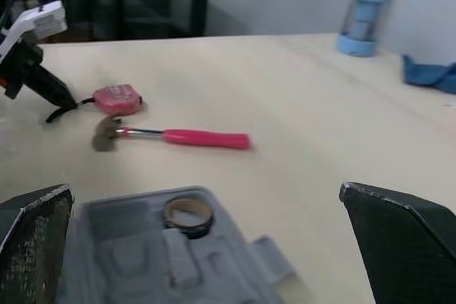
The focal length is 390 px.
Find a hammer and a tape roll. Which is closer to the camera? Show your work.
Hammer: at (111, 128), depth ≈ 45.2 cm
Tape roll: at (188, 205), depth ≈ 33.9 cm
Compare the depths: 33.9 < 45.2
Closer to the camera: tape roll
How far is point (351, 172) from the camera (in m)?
0.433
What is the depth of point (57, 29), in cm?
45.7
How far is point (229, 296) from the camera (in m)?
0.273
